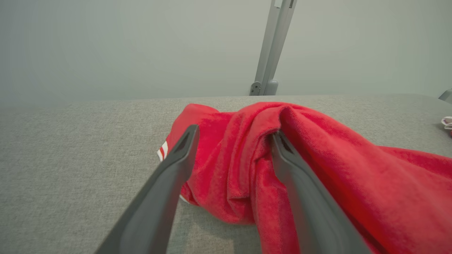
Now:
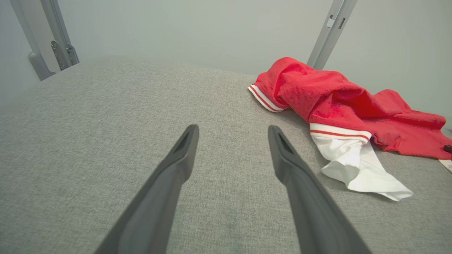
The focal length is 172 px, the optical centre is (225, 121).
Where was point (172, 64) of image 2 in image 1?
[54, 118]
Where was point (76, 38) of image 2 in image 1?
out of view
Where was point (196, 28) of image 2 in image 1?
[112, 36]
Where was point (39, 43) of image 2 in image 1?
out of view
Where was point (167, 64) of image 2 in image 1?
[44, 122]
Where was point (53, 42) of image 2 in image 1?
out of view
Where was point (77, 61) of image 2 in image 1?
out of view
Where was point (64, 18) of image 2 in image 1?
out of view
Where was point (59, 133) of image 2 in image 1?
out of view
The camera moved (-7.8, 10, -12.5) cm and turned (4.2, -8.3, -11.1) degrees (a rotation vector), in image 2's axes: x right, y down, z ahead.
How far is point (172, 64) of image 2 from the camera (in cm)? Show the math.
Match in image 1: (54, 118)
Lens distortion: too large to triangulate
Depth by eye ≈ 38.3 cm
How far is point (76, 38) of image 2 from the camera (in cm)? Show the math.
Match in image 1: out of view, so can't triangulate
Depth by eye ≈ 66.3 cm
